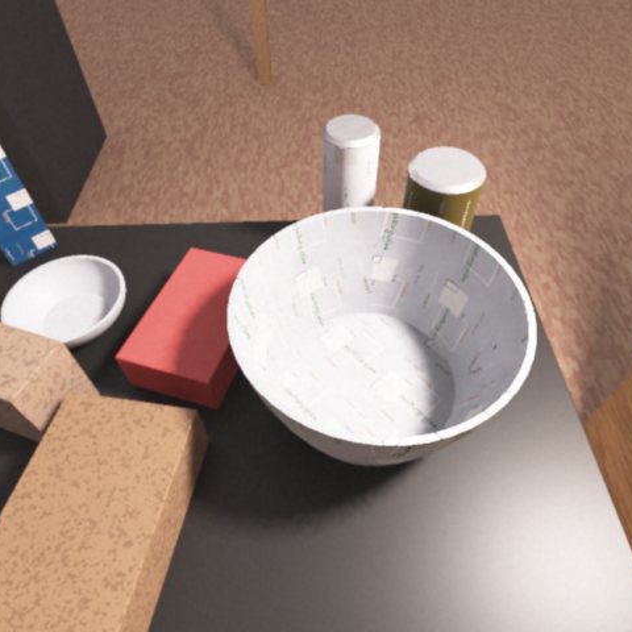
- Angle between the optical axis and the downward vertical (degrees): 39
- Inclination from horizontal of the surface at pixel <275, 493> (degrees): 0
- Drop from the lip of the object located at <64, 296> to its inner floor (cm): 3.0
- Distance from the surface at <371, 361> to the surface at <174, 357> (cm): 17.1
